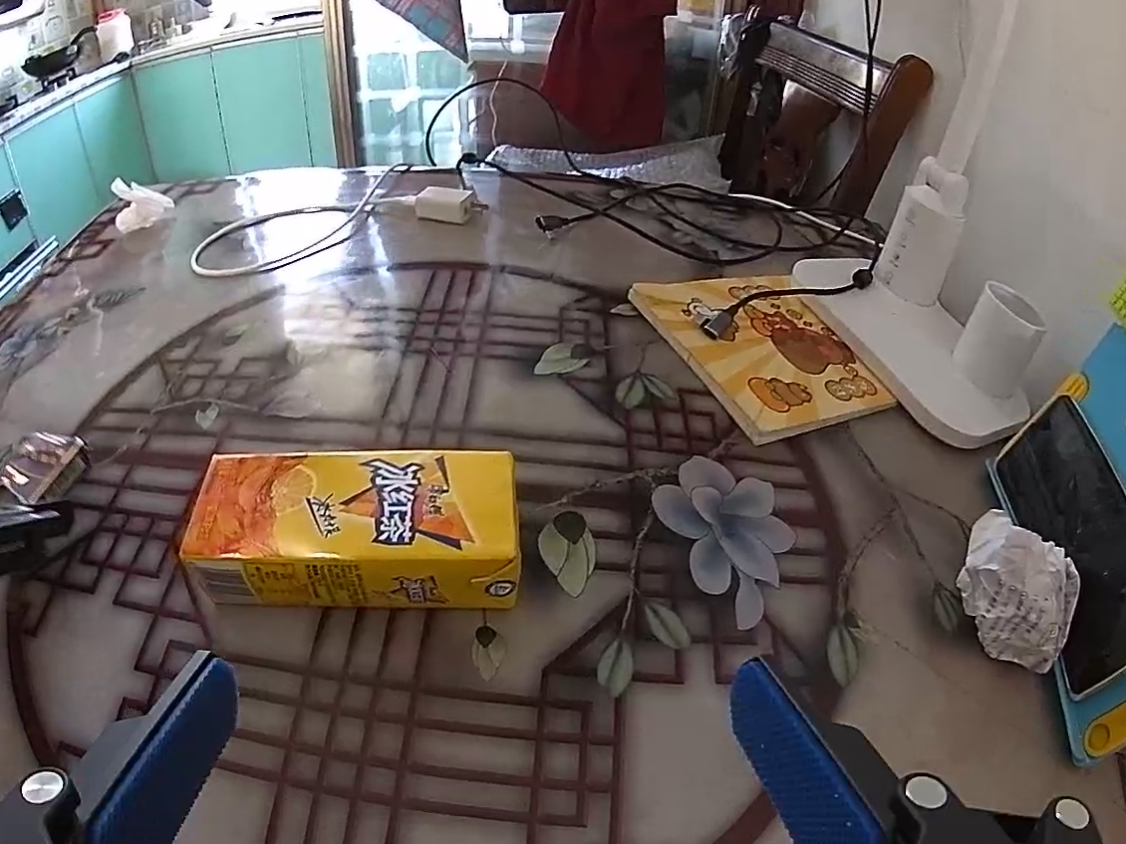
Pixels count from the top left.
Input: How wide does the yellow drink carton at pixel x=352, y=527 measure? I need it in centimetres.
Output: around 6 centimetres
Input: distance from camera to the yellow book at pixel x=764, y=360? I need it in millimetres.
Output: around 349 millimetres
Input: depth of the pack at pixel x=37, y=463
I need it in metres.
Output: around 0.27 metres
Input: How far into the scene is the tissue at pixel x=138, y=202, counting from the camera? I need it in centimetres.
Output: around 49 centimetres
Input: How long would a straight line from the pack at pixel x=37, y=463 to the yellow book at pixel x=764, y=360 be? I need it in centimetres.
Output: around 43 centimetres
